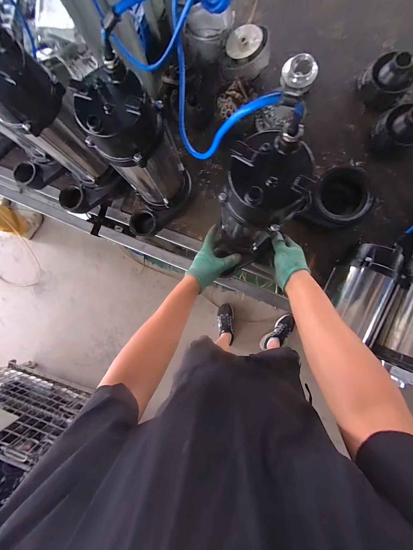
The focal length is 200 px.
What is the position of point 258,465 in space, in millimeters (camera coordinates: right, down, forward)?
(50, 184, 190)

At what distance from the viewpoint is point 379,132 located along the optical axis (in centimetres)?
55.8

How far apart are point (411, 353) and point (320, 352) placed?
11.03 inches

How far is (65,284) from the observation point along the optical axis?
157.8 cm

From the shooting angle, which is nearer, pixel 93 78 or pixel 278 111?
pixel 93 78

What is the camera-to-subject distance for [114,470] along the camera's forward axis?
0.20 meters

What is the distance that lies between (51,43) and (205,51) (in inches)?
21.83

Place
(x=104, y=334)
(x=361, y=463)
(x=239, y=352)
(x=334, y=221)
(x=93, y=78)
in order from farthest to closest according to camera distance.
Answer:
(x=104, y=334) > (x=239, y=352) > (x=334, y=221) > (x=93, y=78) > (x=361, y=463)

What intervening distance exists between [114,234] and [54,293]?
1.40 m

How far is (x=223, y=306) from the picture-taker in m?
1.37

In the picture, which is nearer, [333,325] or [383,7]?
[333,325]

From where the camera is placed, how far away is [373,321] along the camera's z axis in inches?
18.00

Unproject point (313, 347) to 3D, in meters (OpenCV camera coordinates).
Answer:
(0.197, 0.132, 0.362)

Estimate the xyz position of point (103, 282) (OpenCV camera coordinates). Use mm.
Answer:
(-811, 57, 1548)

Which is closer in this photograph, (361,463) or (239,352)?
(361,463)

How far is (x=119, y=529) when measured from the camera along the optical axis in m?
0.15

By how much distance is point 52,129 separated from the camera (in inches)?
15.40

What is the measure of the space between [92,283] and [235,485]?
1668mm

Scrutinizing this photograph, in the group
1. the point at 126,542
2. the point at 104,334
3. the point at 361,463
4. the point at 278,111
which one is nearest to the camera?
the point at 126,542

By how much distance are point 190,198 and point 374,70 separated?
64.1cm

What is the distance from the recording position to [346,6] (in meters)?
0.60

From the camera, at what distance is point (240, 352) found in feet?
4.18

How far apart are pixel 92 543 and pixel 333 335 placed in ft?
1.23
